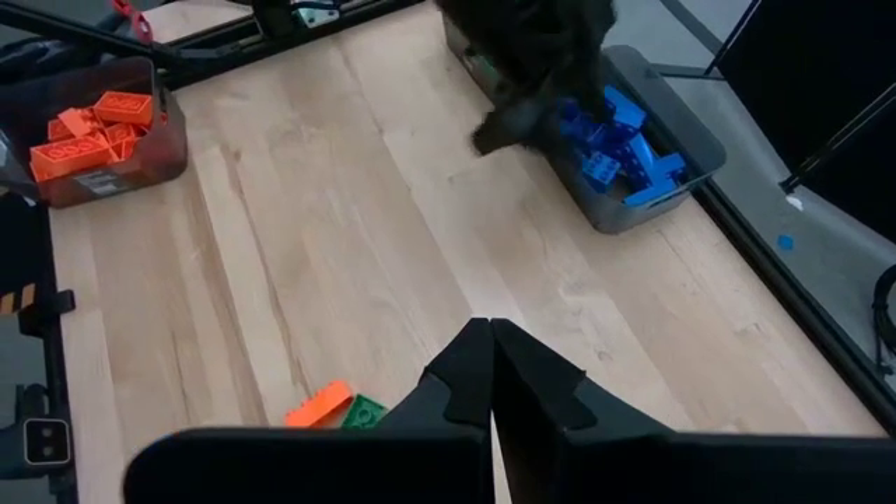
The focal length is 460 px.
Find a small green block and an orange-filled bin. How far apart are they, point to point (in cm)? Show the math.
Small green block: pixel (366, 412), depth ≈ 43.2 cm
Orange-filled bin: pixel (91, 119), depth ≈ 55.7 cm
Offset in the image plane ≈ 48.4 cm
Depth offset = 55.7 - 43.2 = 12.5 cm
Total distance = √(offset in the image plane² + depth offset²) = √(48.4² + 12.5²) = 50.0 cm
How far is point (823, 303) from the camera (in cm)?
130.8
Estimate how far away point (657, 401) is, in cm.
44.6
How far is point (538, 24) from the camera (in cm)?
35.2
